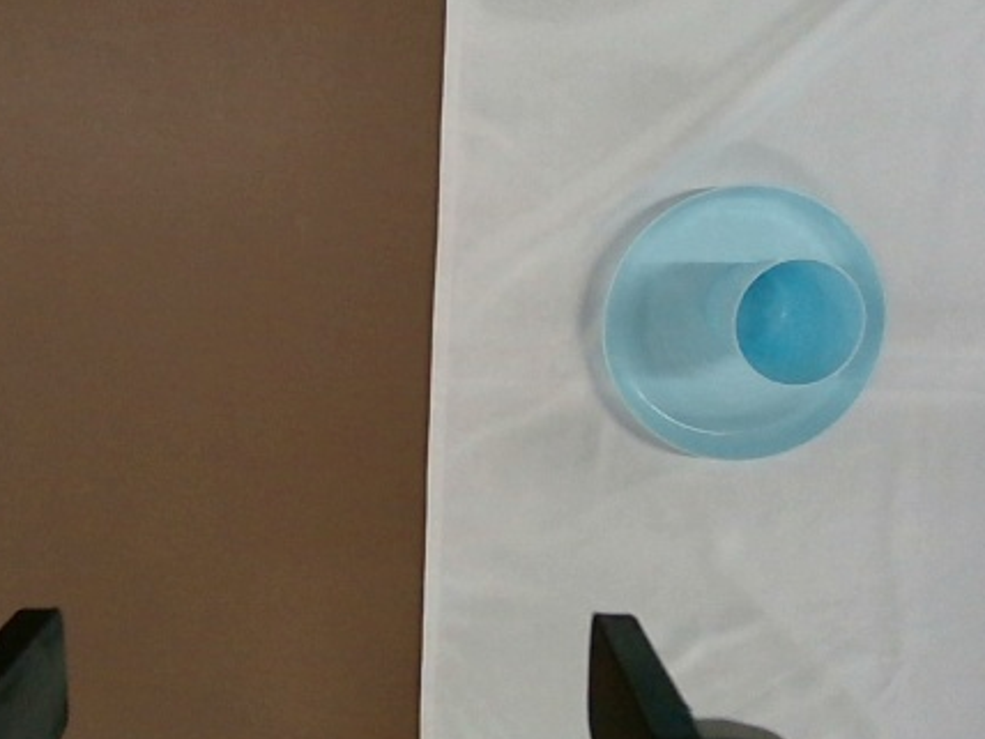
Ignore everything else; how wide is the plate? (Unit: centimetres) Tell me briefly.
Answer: About 19.2 centimeters, judging by the image.
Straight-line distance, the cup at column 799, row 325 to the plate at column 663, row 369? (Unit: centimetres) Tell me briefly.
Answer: ~8.9 centimeters
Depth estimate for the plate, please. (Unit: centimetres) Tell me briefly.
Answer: Looks like 60.4 centimeters.
